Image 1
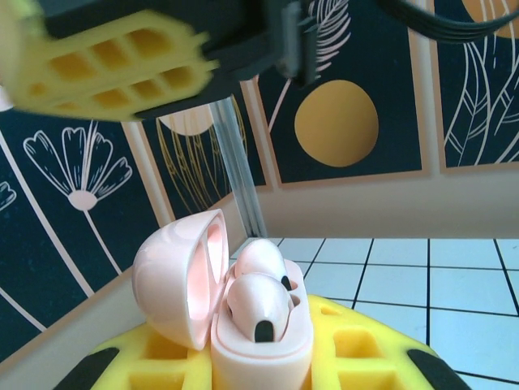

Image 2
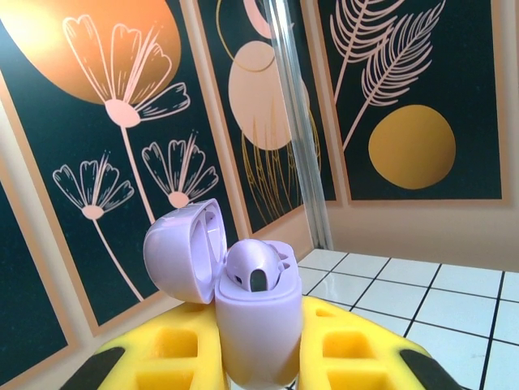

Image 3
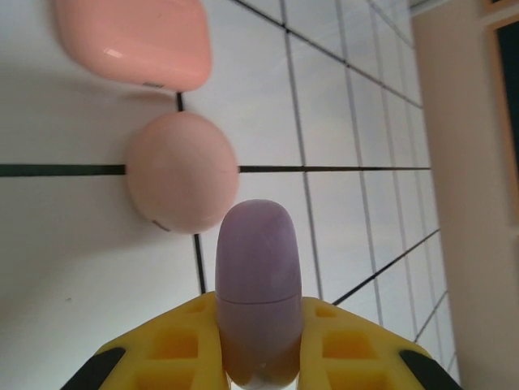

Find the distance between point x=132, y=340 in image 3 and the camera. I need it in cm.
6.8
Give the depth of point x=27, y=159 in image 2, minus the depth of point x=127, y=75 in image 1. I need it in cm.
31.7
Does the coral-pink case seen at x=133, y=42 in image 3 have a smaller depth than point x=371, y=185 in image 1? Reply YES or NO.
YES
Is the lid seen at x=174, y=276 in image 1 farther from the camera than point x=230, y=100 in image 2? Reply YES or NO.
NO
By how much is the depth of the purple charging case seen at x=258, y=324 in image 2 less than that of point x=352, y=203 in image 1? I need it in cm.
64.9
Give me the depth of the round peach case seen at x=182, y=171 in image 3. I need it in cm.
12.1
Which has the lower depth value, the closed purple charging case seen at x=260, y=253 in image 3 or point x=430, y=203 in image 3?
closed purple charging case seen at x=260, y=253 in image 3
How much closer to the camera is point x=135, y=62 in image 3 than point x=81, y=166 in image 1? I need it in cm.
36.1
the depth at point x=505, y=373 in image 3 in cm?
53.7
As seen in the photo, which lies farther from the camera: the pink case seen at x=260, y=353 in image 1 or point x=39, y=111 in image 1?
point x=39, y=111 in image 1
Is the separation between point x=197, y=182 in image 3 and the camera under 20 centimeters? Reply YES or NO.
YES
